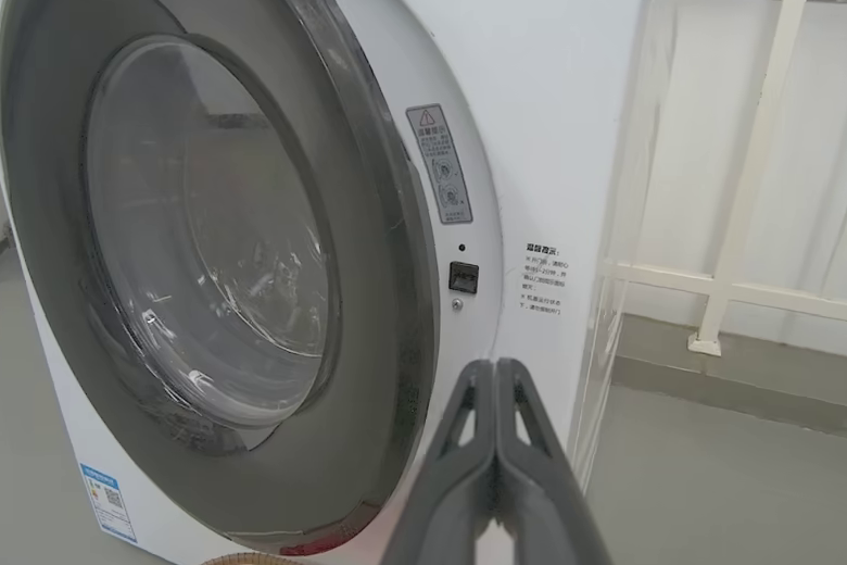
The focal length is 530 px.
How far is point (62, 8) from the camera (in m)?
0.375
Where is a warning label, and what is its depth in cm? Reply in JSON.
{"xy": [438, 166], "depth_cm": 37.0}
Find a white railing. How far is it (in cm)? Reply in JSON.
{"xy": [814, 299], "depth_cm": 103.1}
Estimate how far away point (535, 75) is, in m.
0.312
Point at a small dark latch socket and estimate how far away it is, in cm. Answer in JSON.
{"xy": [464, 276], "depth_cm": 38.9}
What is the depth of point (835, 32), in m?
0.962
